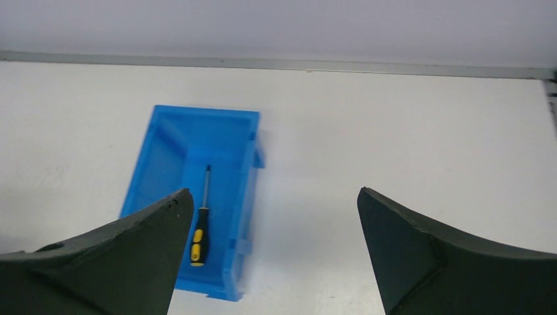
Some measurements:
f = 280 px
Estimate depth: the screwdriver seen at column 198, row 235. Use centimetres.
40.9 cm.
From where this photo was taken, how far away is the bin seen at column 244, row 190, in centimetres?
33.7 cm.
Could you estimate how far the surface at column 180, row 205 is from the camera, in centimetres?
12.8 cm.
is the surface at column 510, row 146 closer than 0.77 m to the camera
Yep.
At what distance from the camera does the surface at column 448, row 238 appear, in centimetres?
8.1 cm.
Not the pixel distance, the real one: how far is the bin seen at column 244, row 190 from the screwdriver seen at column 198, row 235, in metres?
0.127 m.
